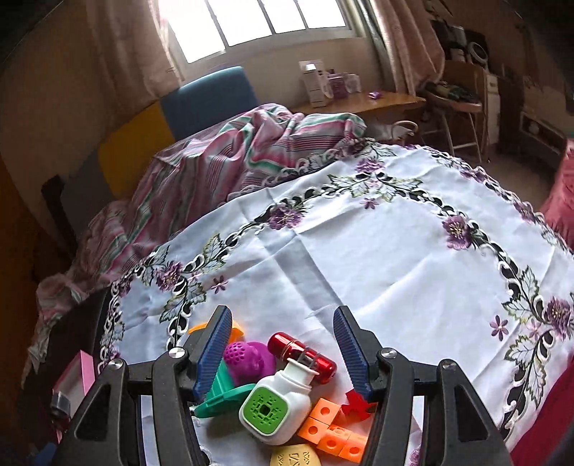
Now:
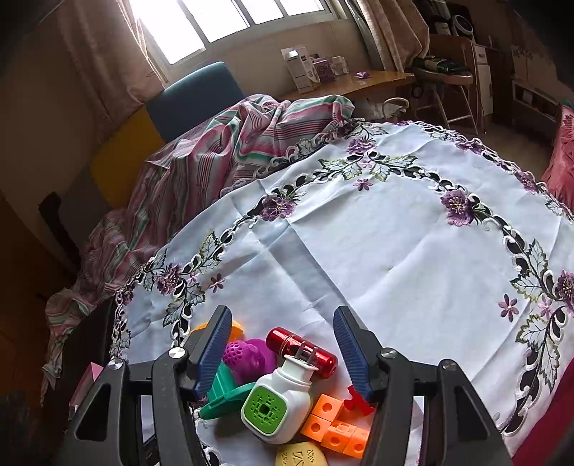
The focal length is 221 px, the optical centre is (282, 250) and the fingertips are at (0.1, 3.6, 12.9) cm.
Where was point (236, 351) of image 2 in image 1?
[239, 352]
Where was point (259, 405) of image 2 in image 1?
[259, 405]
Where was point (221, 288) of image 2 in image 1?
[223, 289]
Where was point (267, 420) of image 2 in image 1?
[266, 420]
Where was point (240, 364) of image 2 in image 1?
[240, 365]
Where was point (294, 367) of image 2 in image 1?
[297, 370]
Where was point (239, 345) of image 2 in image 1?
[242, 346]
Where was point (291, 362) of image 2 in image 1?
[294, 366]
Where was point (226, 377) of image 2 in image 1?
[225, 376]
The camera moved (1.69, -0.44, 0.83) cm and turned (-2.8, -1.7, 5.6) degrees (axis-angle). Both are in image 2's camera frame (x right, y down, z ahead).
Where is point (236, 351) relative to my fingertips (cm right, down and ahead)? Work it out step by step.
In image 1: (239, 352)
Lens distortion: small
With the camera's turn undone = (239, 352) rotated by (2.8, 1.7, -5.6) degrees = (256, 342)
Shift in x = 256 − 236 = 20 px
Pixels from centre = 256 − 282 = -26 px
Depth = (focal length × move right − pixels from centre × move ahead) / shift = (221 × 1.69 − (-26) × 0.83) / 20 = (373.49 − (-21.58)) / 20 = 395.07 / 20 = 19.8 cm
Right of the camera ≈ -4.4 cm
Down from the camera ≈ 9.9 cm
From the fingertips = (right, down, depth) − fingertips = (-4.4, 9.9, 19.8) − (0.1, 3.6, 12.9) = (-4.5, 6.3, 6.9) cm
Between the fingers? no
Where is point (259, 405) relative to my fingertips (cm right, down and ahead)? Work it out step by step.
In image 1: (259, 405)
Lens distortion: too large to triangulate
Depth ≈ 14.6 cm
Right of the camera ≈ -1.9 cm
Down from the camera ≈ 12.5 cm
From the fingertips = (right, down, depth) − fingertips = (-1.9, 12.5, 14.6) − (0.1, 3.6, 12.9) = (-2.0, 8.9, 1.7) cm
Between the fingers? no
